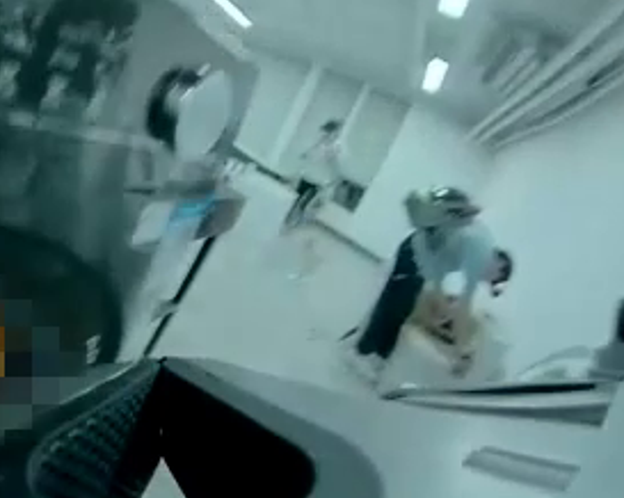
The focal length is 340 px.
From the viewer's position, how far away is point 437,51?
3.529 meters

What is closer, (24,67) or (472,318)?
(24,67)

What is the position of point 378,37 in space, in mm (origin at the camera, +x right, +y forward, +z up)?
(934, 3846, 2398)

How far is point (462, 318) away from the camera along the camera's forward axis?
2552 millimetres

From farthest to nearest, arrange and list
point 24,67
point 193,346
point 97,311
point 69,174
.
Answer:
point 193,346
point 97,311
point 69,174
point 24,67

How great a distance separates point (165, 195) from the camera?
0.253m

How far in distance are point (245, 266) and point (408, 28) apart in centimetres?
293.6

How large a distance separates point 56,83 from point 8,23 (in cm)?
3.8

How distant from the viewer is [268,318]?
2357 millimetres

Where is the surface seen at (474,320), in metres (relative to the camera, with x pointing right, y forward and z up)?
(1.132, 2.543, -0.499)

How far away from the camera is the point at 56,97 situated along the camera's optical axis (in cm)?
12.2

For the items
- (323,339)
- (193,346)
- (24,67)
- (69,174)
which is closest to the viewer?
(24,67)

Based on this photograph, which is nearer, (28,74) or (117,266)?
(28,74)

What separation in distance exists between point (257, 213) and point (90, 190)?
315.0 cm

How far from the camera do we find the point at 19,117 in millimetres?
110

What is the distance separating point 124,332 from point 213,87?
261 mm

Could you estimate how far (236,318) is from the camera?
2.130 meters

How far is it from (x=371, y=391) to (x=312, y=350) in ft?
1.500

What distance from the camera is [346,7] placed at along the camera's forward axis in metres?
3.396

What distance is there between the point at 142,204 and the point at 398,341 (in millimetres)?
2350

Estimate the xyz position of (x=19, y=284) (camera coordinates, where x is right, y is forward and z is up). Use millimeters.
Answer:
(-176, 164, -30)

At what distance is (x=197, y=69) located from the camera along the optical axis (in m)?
0.208

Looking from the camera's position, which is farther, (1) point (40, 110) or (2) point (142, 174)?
(2) point (142, 174)
